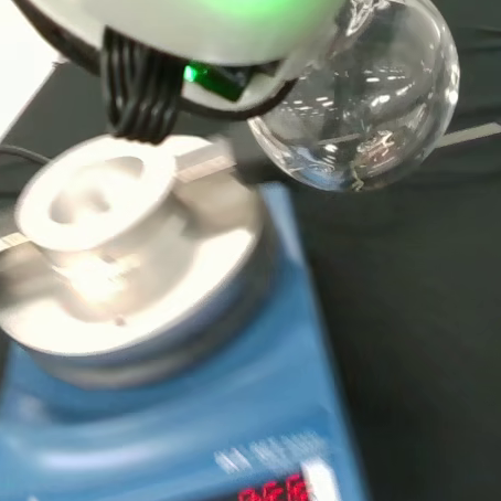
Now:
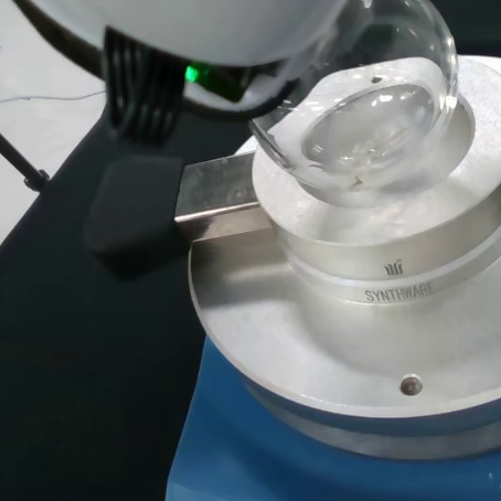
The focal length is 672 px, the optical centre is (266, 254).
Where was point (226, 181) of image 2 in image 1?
[5, 228]
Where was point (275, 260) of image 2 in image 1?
[45, 274]
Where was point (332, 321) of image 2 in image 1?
[82, 302]
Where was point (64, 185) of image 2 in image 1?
out of view
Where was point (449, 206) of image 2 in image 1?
[134, 217]
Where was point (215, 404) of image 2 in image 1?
[19, 385]
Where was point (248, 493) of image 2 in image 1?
[40, 428]
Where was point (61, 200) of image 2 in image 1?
out of view
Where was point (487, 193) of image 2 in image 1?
[154, 207]
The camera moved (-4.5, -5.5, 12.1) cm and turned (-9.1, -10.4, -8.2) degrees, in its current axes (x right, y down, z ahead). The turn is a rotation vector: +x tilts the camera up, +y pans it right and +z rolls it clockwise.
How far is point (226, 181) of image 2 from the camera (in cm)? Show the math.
In image 1: (5, 228)
Lens distortion: small
With the camera's turn undone = (5, 228) rotated by (9.1, 10.4, 8.2) degrees = (147, 96)
Disparity in y = 96 - 181 = -85 px
Pixels from centre = 96 - 254 = -158 px
Depth = (focal length * move down - pixels from centre * move ahead) / disparity = (672 * (-5.5) - (-158) * 12.1) / (-85) = (-3696 - (-1911.8)) / (-85) = -1784.2 / (-85) = 21.0 cm
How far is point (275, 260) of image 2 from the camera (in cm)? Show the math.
In image 1: (45, 274)
Lens distortion: small
With the camera's turn undone = (45, 274) rotated by (9.1, 10.4, 8.2) degrees = (179, 146)
Disparity in y = 146 - 260 = -114 px
Pixels from centre = 146 - 254 = -108 px
Depth = (focal length * move down - pixels from centre * move ahead) / disparity = (672 * (-5.5) - (-108) * 12.1) / (-114) = (-3696 - (-1306.8)) / (-114) = -2389.2 / (-114) = 21.0 cm
